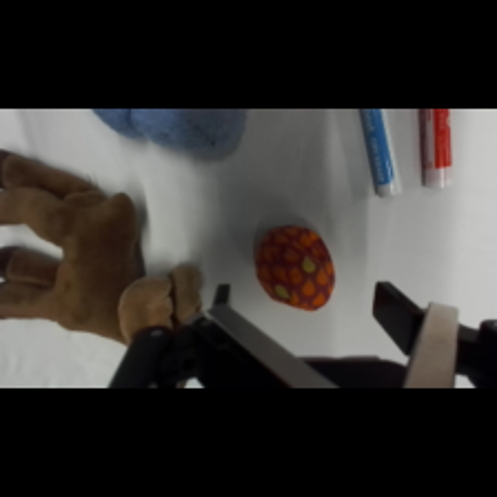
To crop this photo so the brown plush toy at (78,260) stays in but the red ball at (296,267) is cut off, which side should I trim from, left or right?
right

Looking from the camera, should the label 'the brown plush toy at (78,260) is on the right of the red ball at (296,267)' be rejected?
yes

